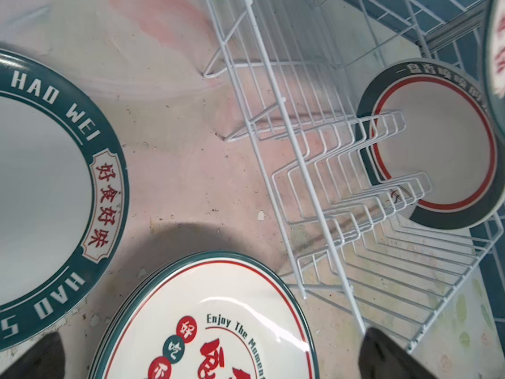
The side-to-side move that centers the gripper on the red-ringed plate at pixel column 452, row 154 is eleven inches to the right.
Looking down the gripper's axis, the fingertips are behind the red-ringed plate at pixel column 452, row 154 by ten inches.
